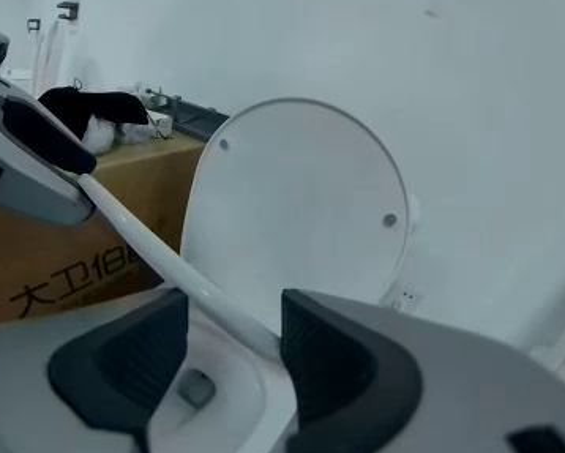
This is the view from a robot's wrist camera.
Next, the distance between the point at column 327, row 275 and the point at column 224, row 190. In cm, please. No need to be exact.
22 cm
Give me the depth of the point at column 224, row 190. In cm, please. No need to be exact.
40 cm
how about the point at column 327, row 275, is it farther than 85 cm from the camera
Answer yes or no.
no
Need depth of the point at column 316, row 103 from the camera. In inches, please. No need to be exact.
12 in
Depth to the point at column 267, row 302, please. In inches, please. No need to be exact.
17 in
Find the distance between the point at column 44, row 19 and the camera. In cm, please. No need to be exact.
84 cm
